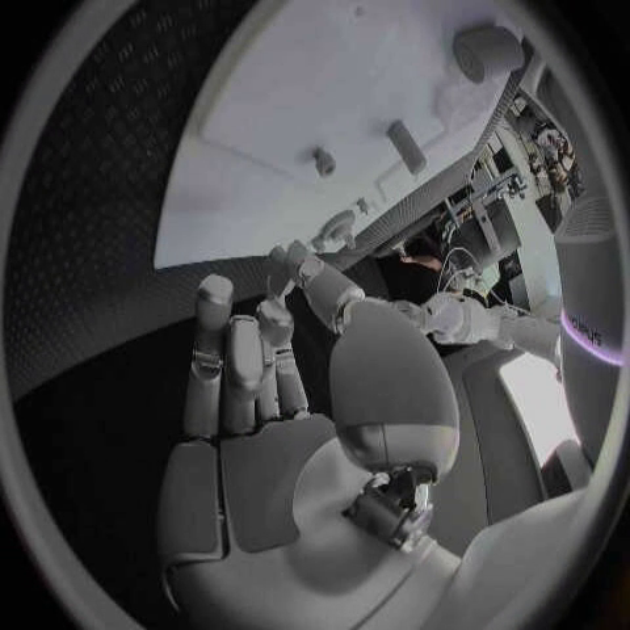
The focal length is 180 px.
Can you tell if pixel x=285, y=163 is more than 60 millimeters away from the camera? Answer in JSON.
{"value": true}
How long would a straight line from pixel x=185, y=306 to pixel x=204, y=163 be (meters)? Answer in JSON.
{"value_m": 0.213}
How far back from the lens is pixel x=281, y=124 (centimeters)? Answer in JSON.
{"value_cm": 6.9}
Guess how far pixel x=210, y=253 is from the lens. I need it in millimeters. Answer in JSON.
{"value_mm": 159}
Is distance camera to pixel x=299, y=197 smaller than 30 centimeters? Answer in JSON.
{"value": true}
